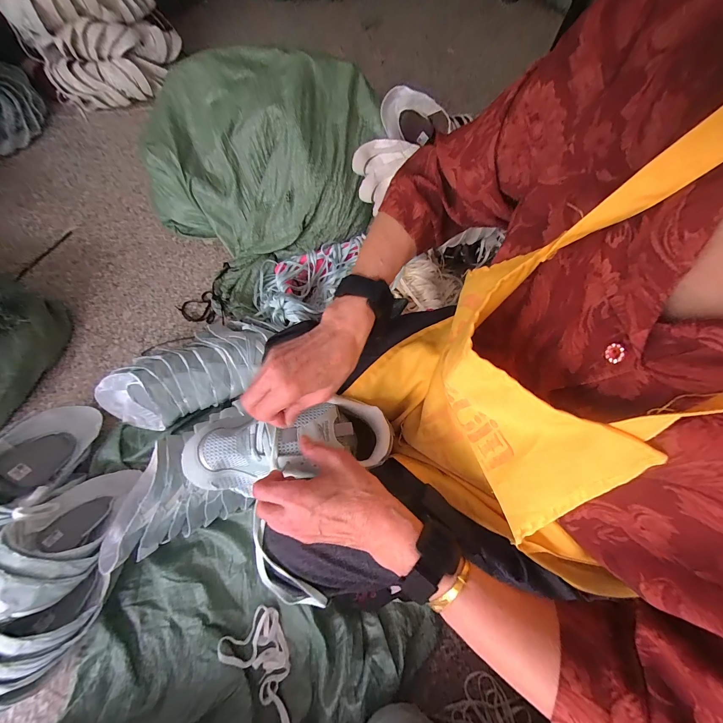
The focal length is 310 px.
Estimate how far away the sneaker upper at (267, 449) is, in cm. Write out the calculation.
Endpoints: (181, 457), (393, 438)
Actual size ≈ 26.5 cm
Apparent size = √((393 - 181)² + (457 - 438)²) = 213 px
Distance from the camera = focal length · actual size / apparent size = 310 · 26.5 / 213 = 38.6 cm
